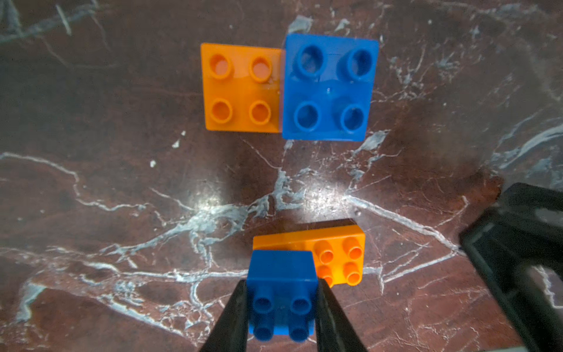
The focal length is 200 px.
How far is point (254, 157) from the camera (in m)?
0.103
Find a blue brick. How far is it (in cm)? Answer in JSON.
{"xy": [329, 72], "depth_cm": 6.7}
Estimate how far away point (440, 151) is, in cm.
11.2
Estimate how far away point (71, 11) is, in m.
0.078
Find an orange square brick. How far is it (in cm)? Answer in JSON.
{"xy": [239, 70], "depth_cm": 8.1}
